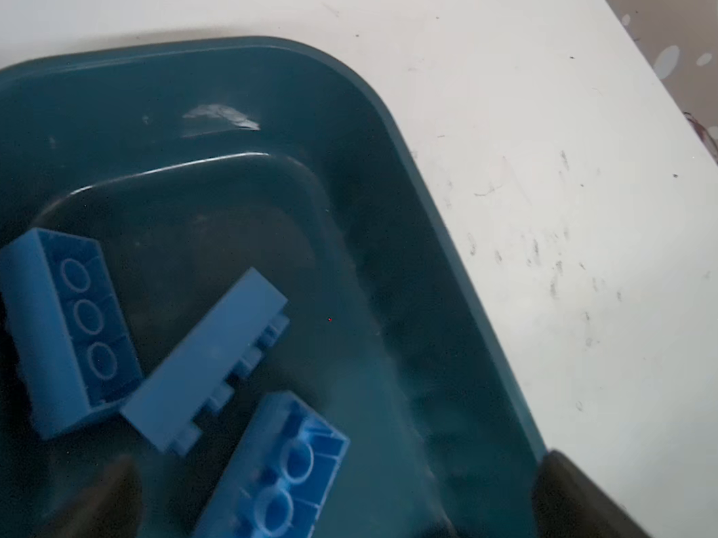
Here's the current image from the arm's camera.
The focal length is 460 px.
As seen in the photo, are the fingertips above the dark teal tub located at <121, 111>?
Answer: no
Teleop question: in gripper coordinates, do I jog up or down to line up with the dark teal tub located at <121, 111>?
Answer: up
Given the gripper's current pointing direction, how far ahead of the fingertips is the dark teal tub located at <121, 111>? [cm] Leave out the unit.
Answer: 11.7
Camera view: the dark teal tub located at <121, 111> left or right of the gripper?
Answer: left
